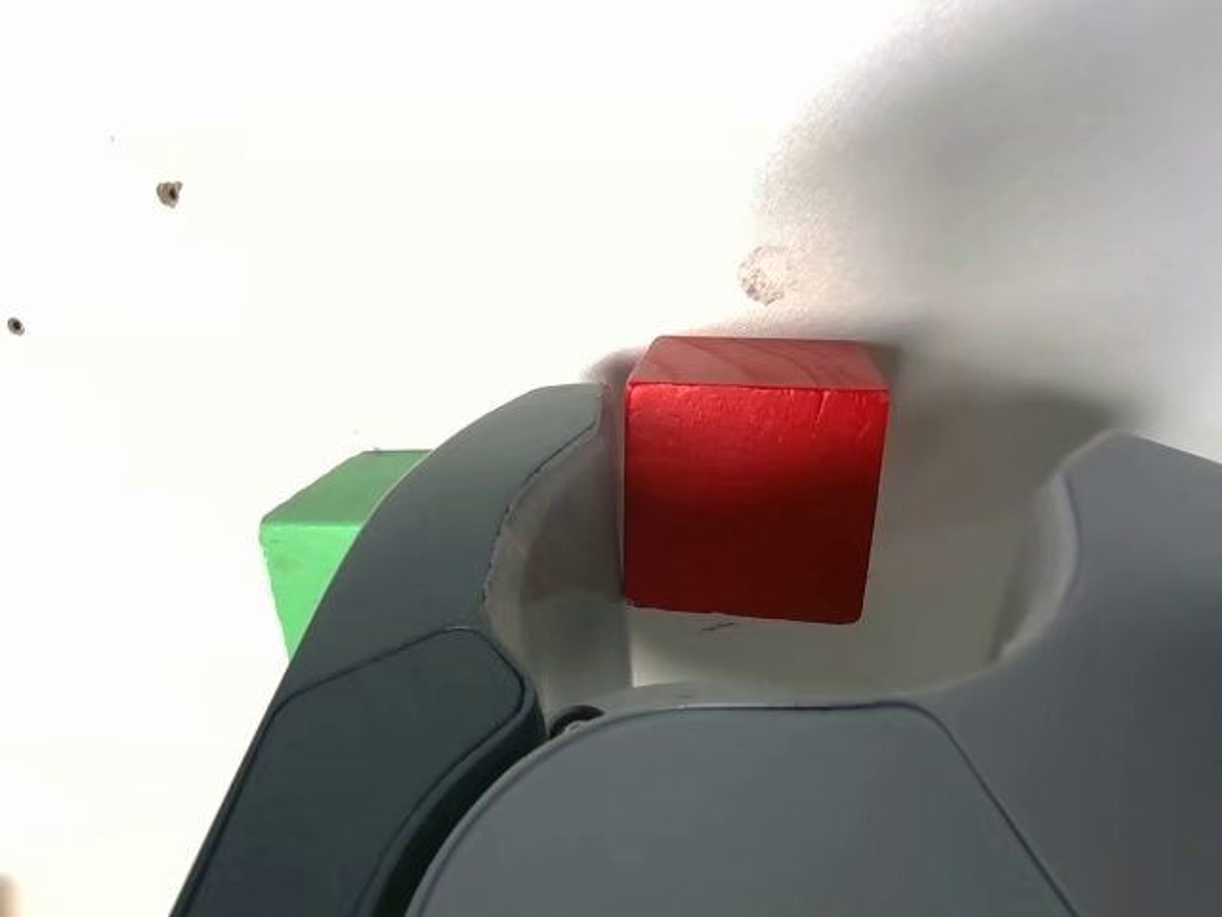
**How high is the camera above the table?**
150 mm

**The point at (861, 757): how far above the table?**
102 mm

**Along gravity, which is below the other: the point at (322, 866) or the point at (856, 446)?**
the point at (856, 446)

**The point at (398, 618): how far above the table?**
88 mm

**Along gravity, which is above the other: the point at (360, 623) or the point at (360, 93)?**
the point at (360, 623)

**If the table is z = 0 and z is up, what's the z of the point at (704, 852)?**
110 mm

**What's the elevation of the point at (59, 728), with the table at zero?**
0 mm

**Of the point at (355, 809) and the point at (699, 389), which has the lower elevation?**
the point at (699, 389)

